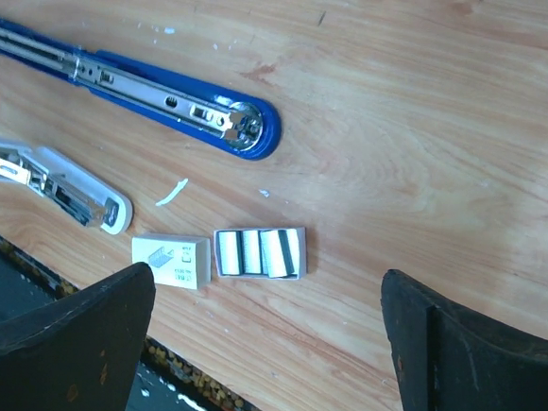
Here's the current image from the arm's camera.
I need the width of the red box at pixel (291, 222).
The camera can't see the red box from here.
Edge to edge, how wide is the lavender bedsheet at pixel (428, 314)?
I can't answer that: there isn't a lavender bedsheet in the photo.
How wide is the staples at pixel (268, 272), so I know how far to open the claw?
3.1 centimetres
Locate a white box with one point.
(171, 262)
